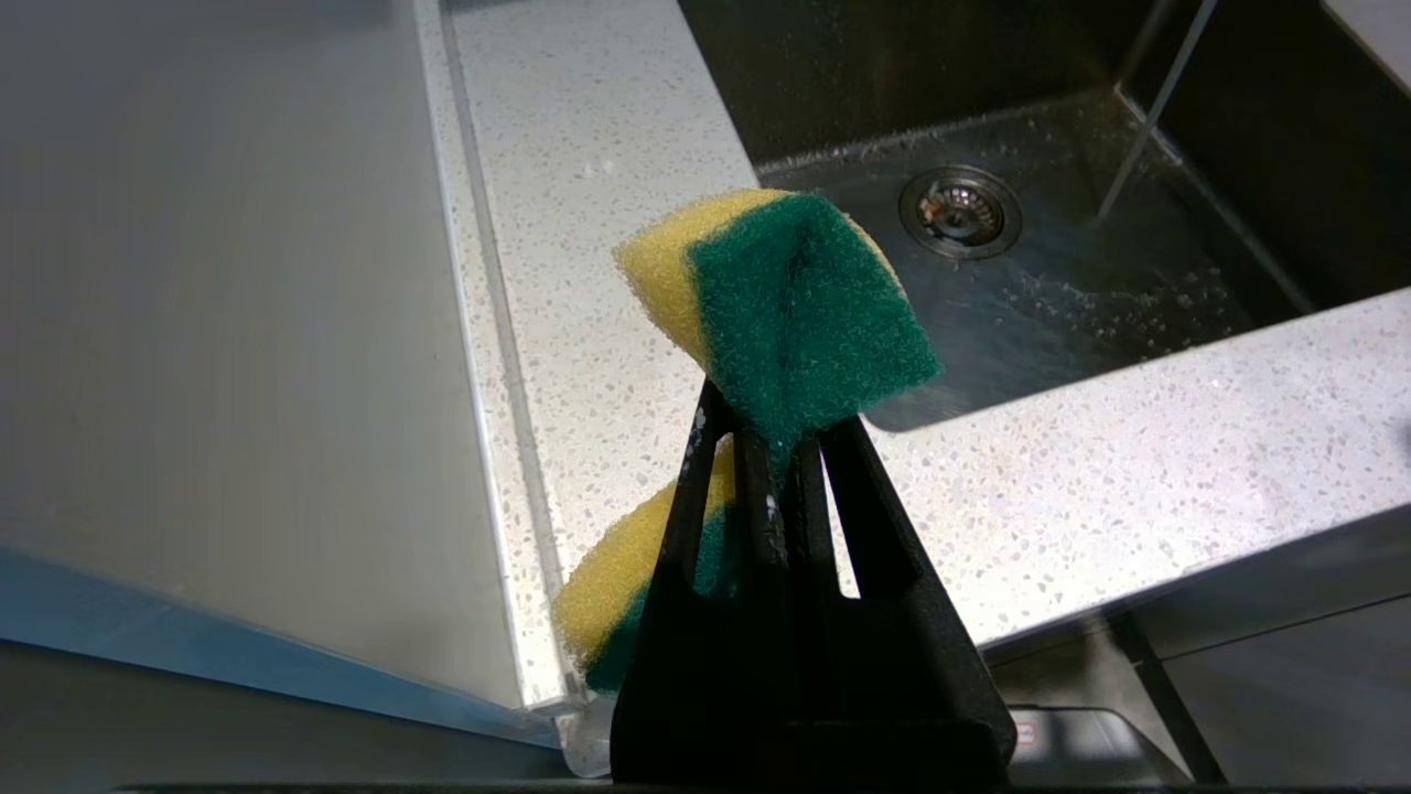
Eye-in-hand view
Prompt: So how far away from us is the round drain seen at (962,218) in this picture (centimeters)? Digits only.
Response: 67.4

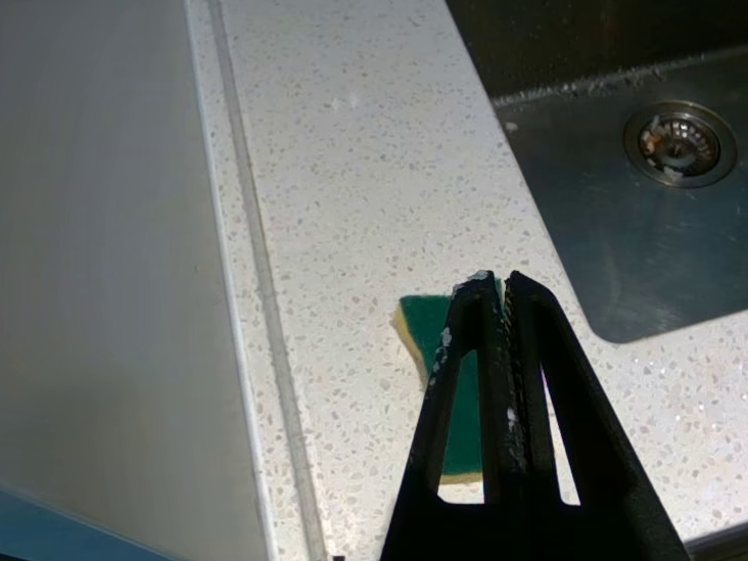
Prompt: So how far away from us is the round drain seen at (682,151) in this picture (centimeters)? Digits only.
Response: 67.5

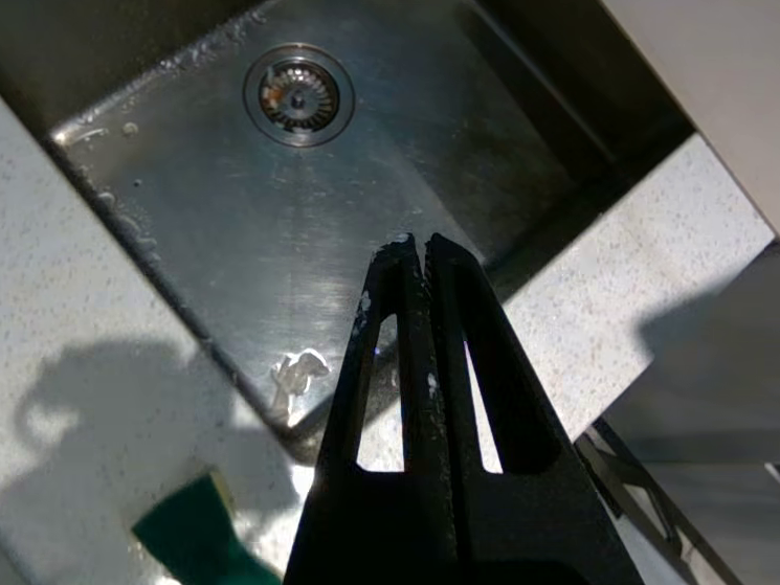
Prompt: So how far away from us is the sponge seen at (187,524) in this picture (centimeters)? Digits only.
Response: 36.1

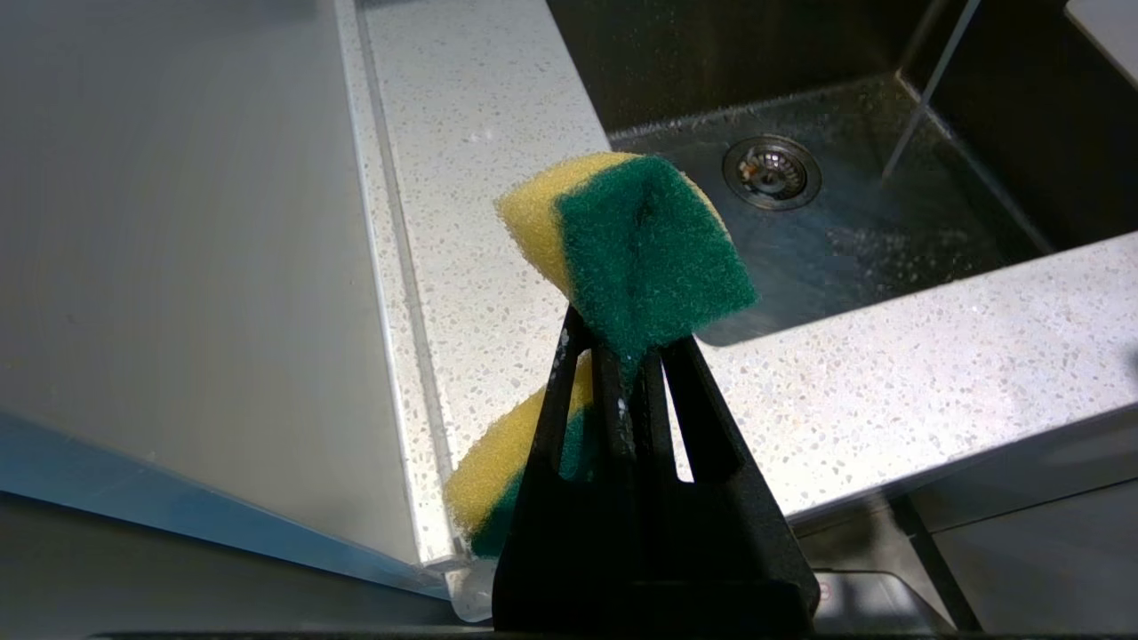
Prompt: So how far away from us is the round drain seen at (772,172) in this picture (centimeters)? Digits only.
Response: 68.2

